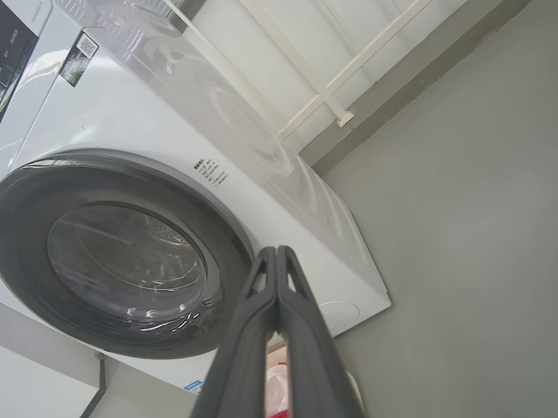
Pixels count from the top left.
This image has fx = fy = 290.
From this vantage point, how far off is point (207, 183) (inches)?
Roughly 17.0 in
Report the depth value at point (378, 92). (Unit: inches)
Roughly 54.2 in
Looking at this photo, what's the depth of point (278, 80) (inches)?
Roughly 50.3 in
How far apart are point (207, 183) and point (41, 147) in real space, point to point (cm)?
Roughly 24.3 cm
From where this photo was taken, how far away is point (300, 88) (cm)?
Roughly 129.0 cm
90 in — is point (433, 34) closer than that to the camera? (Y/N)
Y
